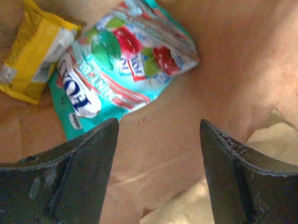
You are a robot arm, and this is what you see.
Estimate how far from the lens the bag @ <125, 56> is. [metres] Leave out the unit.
0.202
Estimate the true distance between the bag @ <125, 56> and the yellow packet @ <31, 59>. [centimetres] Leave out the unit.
11.6
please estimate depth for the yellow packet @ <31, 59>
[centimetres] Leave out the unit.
22.9
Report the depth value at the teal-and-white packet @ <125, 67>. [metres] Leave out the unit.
0.204
